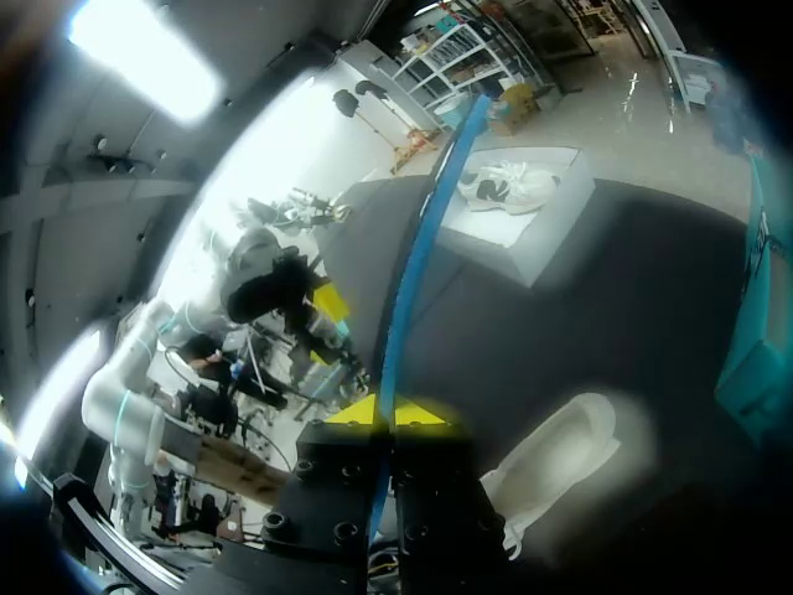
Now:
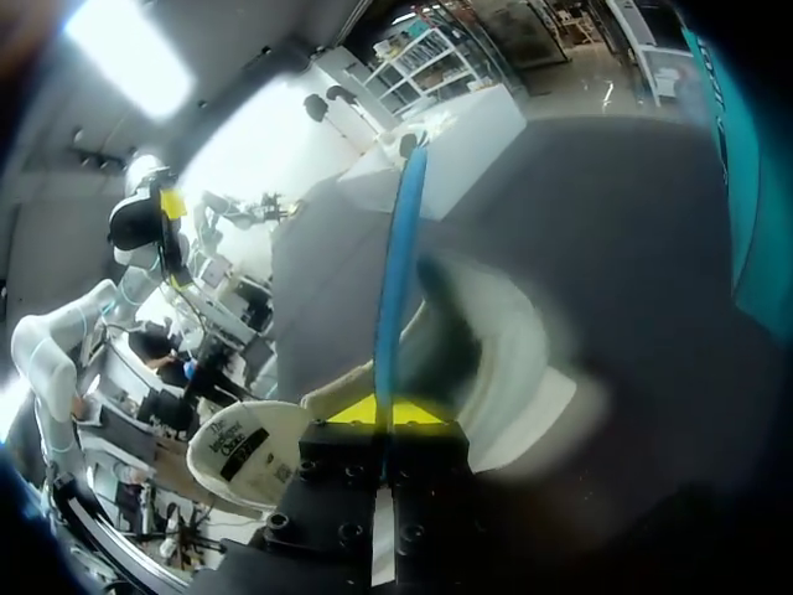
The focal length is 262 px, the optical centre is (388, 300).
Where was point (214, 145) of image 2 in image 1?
[245, 144]
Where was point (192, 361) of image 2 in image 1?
[238, 362]
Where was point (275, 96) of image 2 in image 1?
[303, 93]
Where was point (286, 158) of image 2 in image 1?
[320, 154]
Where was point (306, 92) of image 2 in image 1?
[335, 87]
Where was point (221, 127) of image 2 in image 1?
[250, 125]
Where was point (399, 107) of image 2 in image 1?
[430, 101]
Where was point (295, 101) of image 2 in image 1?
[324, 97]
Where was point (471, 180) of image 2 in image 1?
[553, 249]
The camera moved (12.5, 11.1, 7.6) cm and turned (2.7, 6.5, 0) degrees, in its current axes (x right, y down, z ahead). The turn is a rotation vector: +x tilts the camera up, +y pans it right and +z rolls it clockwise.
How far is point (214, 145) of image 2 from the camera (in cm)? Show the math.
Same point in image 1: (245, 144)
Lens distortion: too large to triangulate
Estimated depth ≈ 302.3 cm
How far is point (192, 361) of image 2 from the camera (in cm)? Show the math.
Same point in image 1: (238, 362)
Lens distortion: too large to triangulate
Estimated depth ≈ 159.3 cm
